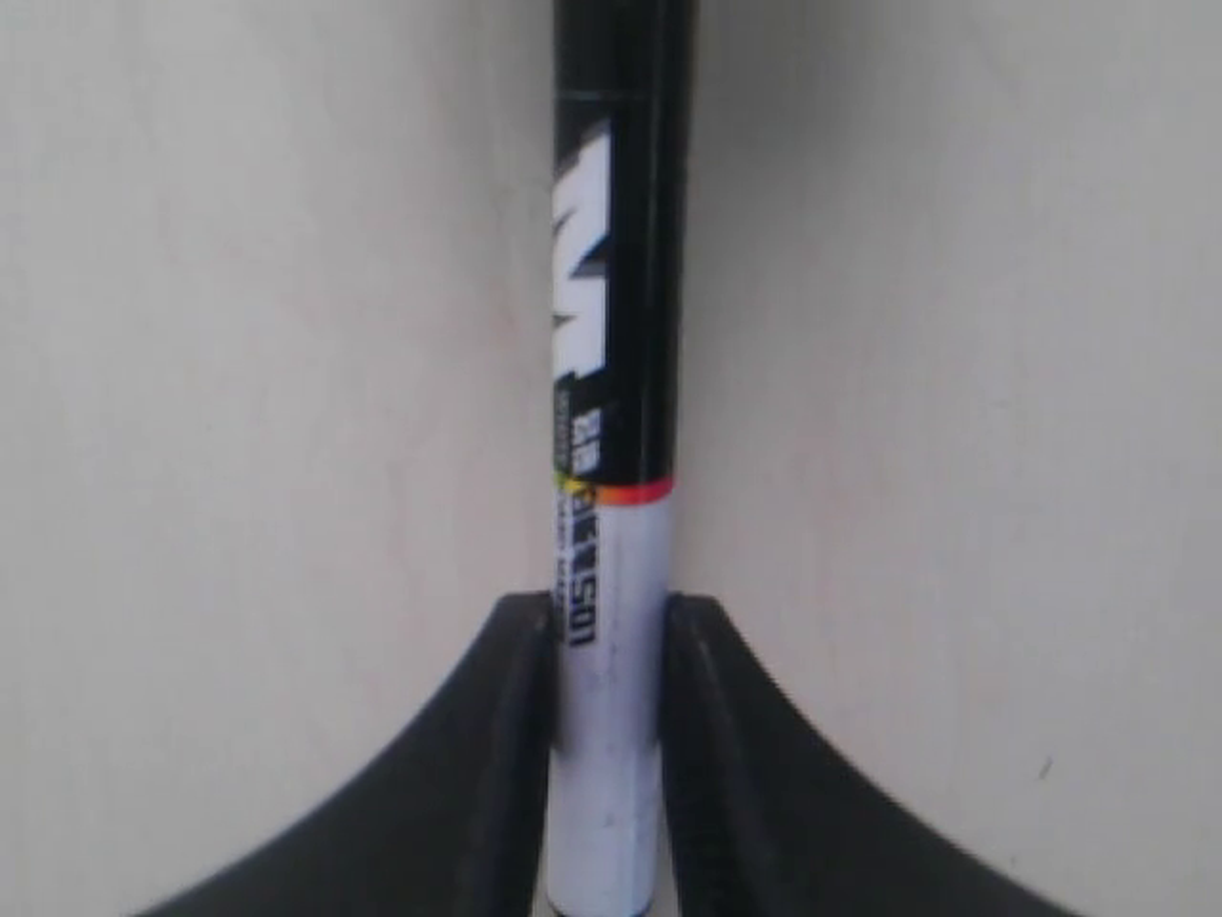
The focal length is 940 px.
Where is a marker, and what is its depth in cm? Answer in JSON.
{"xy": [621, 48], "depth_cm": 8.7}
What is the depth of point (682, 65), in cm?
8.9
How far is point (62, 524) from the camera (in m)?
0.13
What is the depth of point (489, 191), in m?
0.12
